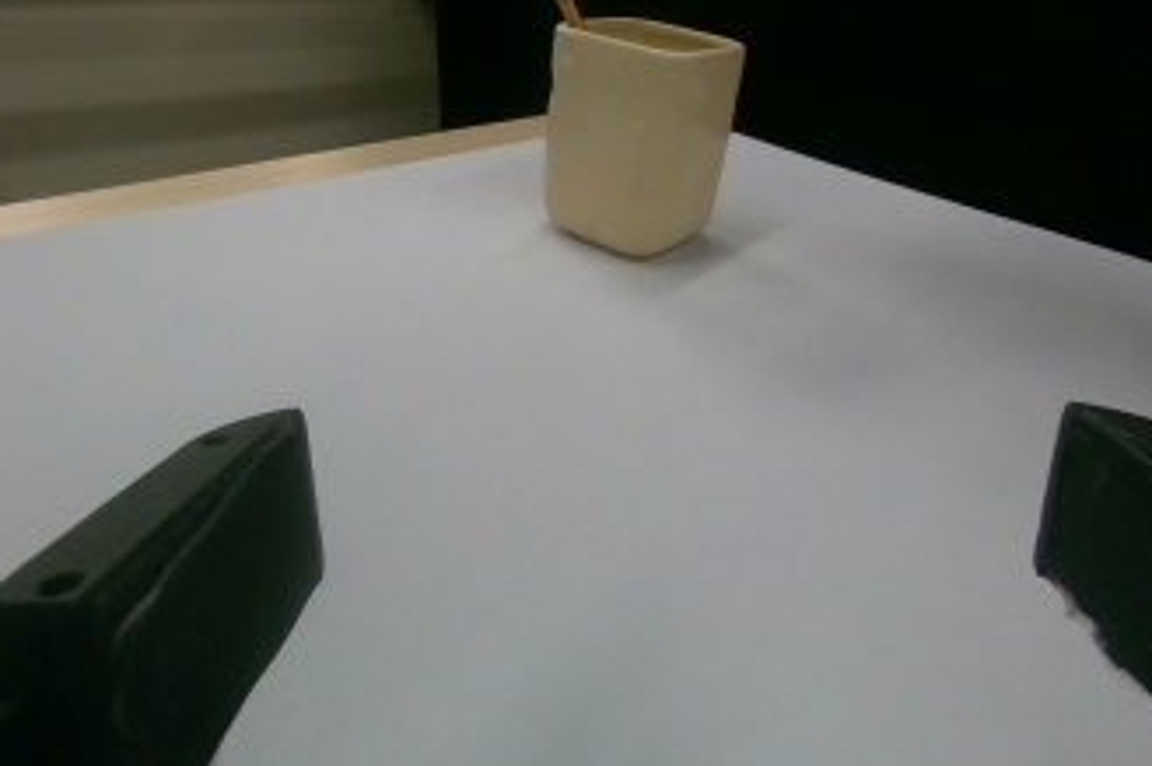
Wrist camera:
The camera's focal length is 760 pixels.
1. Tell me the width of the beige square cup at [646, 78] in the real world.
about 9.3 cm
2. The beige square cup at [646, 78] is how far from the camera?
about 36.4 cm
